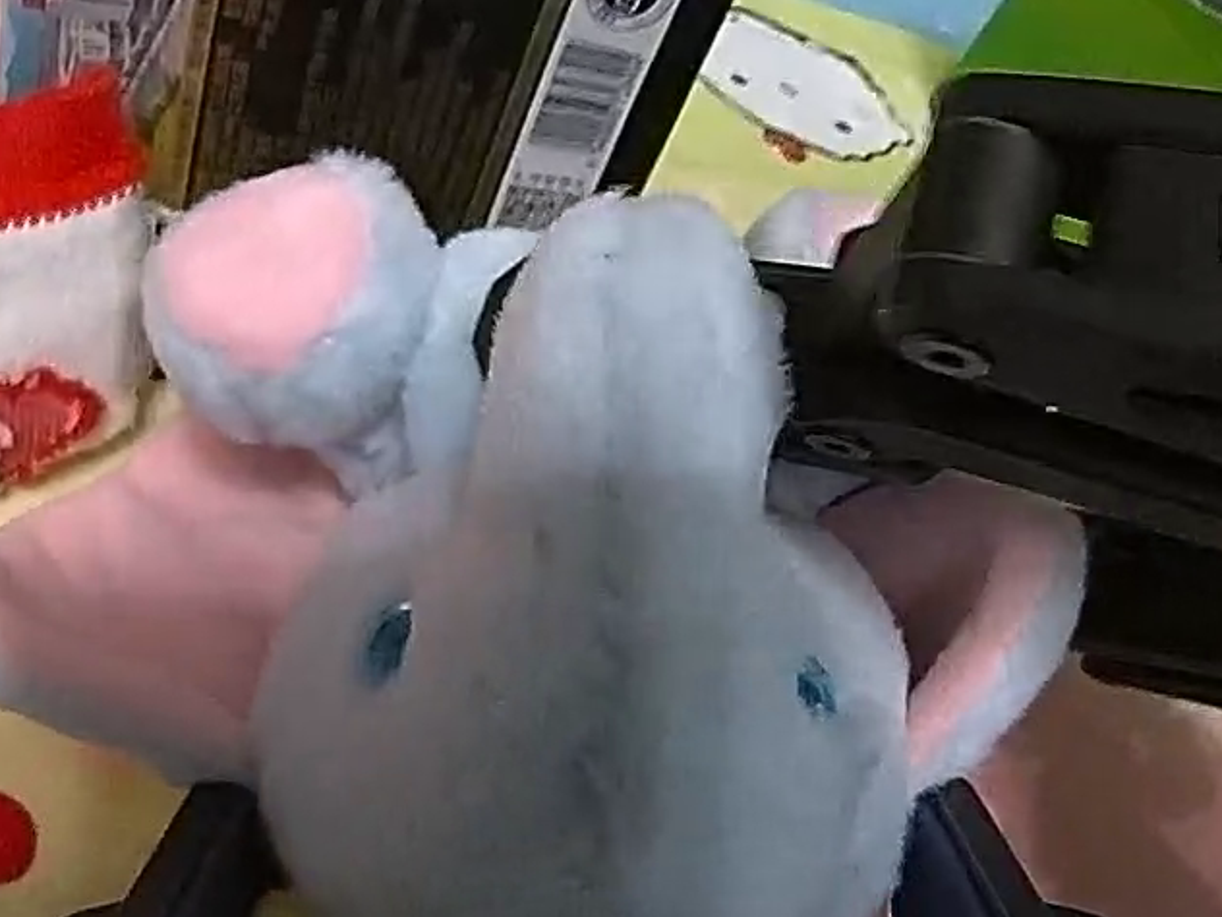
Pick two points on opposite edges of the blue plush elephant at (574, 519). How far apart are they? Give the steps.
Real size ≈ 6.8 cm
Endpoints: (294, 895), (755, 279)
Apparent size = √((755 - 294)² + (895 - 279)²) = 769 px
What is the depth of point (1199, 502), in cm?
7.5
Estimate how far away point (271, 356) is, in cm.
11.6
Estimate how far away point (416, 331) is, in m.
0.12
